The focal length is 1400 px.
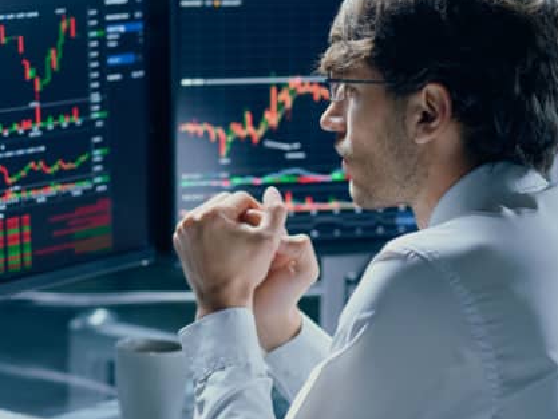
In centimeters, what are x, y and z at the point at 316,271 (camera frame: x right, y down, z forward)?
(4, 7, 157)

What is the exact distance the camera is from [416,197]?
4.37 feet

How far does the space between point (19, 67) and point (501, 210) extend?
0.73 metres

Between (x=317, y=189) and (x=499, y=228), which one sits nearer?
(x=499, y=228)

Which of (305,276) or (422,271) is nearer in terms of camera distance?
(422,271)

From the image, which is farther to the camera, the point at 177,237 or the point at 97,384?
the point at 97,384

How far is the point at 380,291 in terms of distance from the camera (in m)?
1.18

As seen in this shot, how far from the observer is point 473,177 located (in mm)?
1290

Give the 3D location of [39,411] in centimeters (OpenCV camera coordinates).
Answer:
(-32, 27, 184)

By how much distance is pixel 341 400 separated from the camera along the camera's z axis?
1.18 meters

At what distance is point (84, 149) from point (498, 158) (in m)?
0.69

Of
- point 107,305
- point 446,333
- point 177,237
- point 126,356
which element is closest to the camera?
point 446,333

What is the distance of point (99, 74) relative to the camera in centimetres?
183

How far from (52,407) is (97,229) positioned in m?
0.24

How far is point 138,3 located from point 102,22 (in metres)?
0.07

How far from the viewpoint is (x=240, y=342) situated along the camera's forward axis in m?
1.36

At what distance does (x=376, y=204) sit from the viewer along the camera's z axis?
1.37 m

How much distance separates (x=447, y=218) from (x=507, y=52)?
16cm

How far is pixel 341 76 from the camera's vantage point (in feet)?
4.38

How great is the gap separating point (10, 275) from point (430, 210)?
0.65 metres

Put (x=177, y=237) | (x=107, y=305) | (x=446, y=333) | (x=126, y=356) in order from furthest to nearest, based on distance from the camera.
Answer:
(x=107, y=305), (x=126, y=356), (x=177, y=237), (x=446, y=333)

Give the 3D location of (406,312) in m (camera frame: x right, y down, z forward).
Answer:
(0.11, 0.09, 1.17)

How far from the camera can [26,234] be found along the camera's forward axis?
5.79ft
